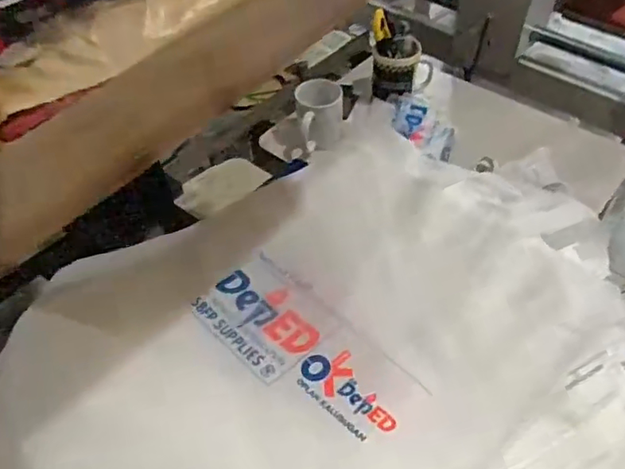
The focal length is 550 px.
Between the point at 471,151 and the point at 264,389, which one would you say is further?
the point at 471,151

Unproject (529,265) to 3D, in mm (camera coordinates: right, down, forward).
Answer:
(194, 28, 492)

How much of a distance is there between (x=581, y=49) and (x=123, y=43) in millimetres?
1185

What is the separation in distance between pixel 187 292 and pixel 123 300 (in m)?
0.059

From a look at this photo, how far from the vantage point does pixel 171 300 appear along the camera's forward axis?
52.0 centimetres

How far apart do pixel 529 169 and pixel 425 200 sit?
15.94 inches

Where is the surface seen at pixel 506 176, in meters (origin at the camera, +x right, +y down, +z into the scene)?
(0.320, -0.096, 0.907)

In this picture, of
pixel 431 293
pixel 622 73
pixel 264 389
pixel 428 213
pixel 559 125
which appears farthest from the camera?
pixel 622 73

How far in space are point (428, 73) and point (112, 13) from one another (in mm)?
923

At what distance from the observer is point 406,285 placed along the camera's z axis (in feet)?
1.642

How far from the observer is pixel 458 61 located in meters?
1.266

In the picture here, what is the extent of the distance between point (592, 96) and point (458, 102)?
29.2 cm

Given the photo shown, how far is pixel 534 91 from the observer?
1.219 m

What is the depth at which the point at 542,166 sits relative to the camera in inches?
35.13

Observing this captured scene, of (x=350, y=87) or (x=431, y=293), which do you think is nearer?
(x=431, y=293)

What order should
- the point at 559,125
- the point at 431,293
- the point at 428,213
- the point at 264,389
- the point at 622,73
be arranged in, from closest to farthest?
1. the point at 264,389
2. the point at 431,293
3. the point at 428,213
4. the point at 559,125
5. the point at 622,73

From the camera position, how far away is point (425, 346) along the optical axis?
1.511 feet

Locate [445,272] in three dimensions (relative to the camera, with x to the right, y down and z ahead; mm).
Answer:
(123, 35, 510)

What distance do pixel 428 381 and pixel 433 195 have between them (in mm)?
209

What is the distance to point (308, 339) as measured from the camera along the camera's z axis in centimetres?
47.3

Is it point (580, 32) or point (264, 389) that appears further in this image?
point (580, 32)

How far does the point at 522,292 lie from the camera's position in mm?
480

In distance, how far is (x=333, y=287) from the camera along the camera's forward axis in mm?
504
